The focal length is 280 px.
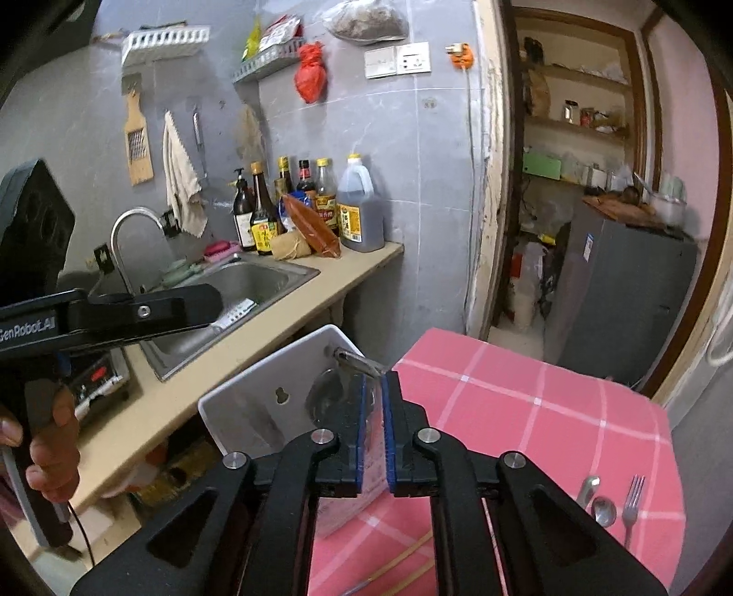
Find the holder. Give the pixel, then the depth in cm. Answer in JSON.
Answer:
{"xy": [257, 404], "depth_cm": 18.2}

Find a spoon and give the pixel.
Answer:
(603, 510)

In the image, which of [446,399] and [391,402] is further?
[446,399]

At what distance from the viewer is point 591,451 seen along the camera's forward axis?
0.721 ft

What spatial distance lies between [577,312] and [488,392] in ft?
2.821

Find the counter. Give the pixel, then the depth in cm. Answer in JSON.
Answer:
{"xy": [293, 312], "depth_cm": 51.4}

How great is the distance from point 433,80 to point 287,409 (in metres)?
0.687

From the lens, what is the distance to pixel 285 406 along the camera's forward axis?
0.670 ft

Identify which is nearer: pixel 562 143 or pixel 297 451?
pixel 297 451

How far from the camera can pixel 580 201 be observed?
93.7 centimetres

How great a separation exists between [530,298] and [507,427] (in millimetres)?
1414

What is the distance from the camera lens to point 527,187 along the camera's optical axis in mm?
1514

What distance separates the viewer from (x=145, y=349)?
423 millimetres

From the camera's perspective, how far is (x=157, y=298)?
0.313ft

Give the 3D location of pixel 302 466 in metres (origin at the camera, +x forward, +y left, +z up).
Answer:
(0.064, 0.017, -0.041)

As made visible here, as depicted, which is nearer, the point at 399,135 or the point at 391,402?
the point at 391,402

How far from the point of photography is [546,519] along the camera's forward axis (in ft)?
0.144

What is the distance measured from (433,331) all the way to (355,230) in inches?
14.24

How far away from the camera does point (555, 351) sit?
108.8 centimetres

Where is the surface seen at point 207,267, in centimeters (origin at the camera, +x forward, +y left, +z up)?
(74.3, 48.2, 12.7)
